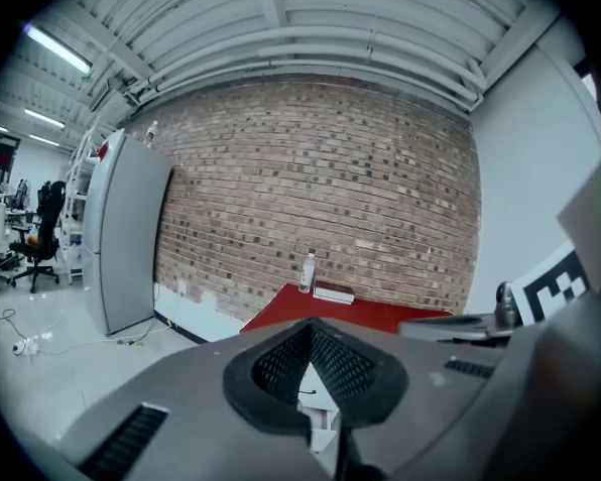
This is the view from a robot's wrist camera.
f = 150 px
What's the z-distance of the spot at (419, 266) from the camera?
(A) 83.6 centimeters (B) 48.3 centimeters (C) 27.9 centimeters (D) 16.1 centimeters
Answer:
A
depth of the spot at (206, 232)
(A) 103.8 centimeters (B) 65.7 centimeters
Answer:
A
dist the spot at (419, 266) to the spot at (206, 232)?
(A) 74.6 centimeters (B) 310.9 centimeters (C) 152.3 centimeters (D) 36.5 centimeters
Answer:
C
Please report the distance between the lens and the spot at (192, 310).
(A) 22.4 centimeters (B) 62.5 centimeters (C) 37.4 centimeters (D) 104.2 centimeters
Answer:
D
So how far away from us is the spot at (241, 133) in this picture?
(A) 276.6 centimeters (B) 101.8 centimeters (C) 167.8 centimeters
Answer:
B
